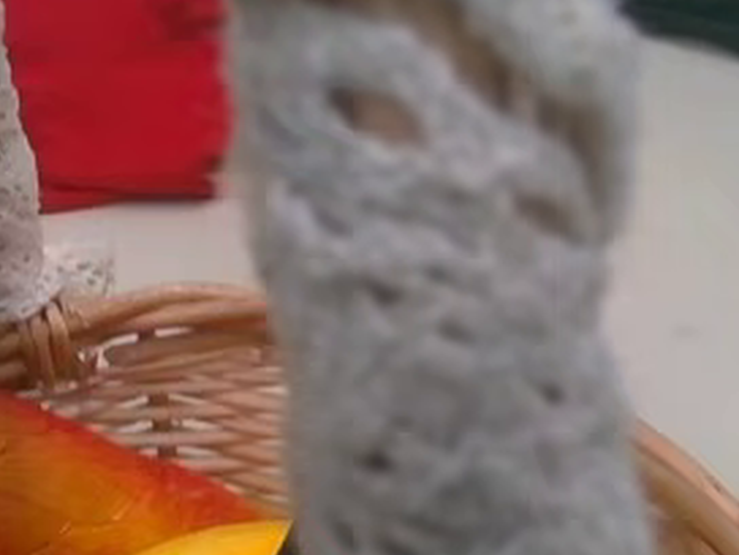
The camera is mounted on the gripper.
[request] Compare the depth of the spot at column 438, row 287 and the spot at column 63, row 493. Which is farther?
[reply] spot at column 63, row 493
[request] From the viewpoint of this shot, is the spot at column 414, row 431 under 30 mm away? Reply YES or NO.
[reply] NO.
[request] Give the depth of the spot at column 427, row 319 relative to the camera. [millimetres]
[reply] 52
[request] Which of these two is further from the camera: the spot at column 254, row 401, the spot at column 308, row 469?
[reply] spot at column 254, row 401
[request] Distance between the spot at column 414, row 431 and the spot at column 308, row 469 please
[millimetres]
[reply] 9
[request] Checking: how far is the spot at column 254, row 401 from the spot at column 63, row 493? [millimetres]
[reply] 57
